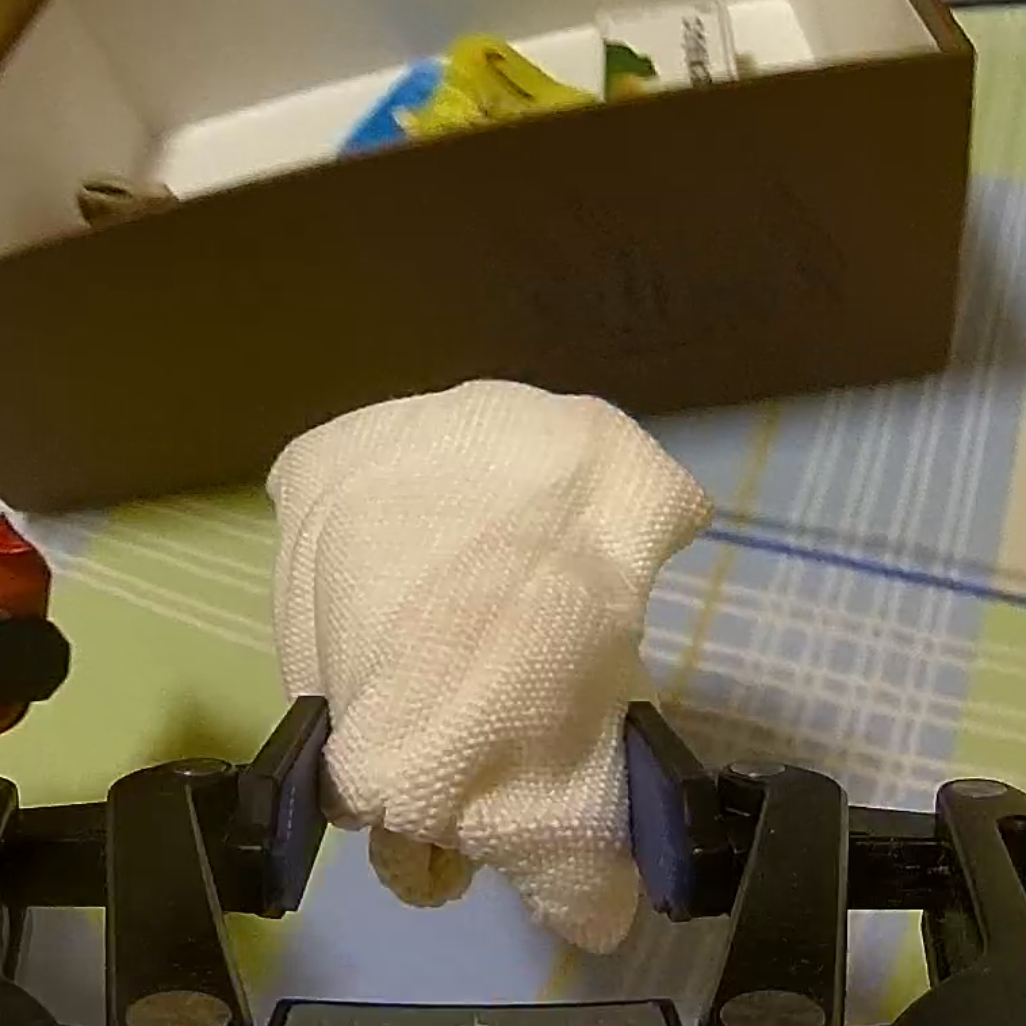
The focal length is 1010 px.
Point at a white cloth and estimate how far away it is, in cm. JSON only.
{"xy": [479, 538], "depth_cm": 13.4}
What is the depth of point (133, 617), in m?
0.327
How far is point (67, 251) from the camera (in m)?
0.256
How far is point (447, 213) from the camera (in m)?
0.247
